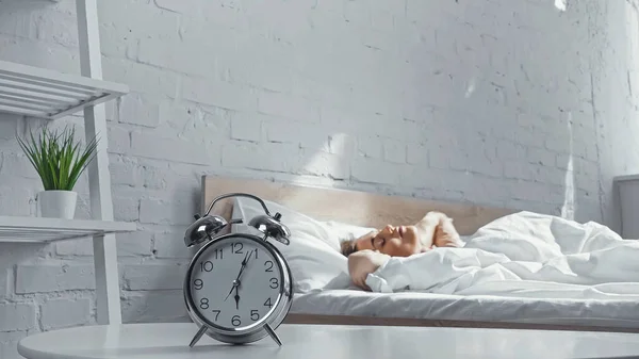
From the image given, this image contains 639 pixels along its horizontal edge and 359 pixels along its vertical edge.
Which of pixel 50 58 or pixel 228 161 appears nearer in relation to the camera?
pixel 50 58

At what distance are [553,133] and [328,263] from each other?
206 cm

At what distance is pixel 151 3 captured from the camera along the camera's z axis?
2295 mm

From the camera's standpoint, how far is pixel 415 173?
10.00ft

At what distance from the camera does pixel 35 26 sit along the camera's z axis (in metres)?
2.02

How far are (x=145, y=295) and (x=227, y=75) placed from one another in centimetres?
74

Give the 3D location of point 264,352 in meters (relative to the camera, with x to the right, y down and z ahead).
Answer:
(-0.06, 0.19, 0.82)

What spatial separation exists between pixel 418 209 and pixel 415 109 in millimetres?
429

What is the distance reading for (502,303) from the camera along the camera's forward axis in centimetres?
158

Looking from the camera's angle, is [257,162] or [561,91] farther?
[561,91]

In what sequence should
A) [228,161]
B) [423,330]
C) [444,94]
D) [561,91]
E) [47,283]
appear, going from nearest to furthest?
[423,330] < [47,283] < [228,161] < [444,94] < [561,91]

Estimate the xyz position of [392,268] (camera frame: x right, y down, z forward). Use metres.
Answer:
(0.19, 0.23, 1.95)

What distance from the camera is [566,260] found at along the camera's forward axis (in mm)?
1877

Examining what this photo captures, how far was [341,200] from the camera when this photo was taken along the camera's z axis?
264cm

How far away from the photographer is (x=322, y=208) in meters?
2.56

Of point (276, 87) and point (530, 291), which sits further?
point (276, 87)

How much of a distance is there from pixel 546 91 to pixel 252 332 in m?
3.24

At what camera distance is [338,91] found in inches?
109

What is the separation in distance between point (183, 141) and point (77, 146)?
1.50ft

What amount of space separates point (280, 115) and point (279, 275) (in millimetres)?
1710

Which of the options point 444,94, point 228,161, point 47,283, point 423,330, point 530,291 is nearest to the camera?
point 423,330

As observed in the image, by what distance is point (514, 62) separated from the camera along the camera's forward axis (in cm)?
363

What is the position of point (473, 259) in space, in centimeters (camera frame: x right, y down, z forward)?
(40, 21, 198)
